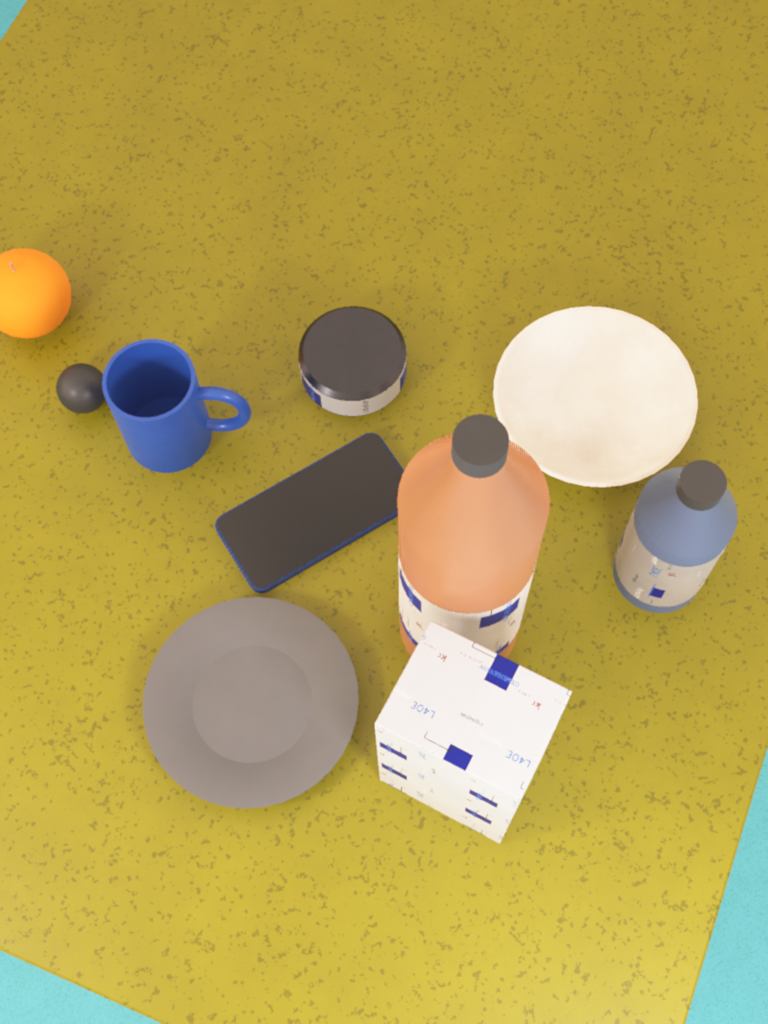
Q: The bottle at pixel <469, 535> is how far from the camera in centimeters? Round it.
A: 72
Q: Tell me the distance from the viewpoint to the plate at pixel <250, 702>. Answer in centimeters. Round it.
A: 94
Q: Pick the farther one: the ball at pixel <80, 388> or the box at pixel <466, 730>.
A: ball
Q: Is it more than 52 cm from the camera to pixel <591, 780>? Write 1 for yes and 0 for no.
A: 1
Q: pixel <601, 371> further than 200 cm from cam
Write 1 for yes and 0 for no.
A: 0
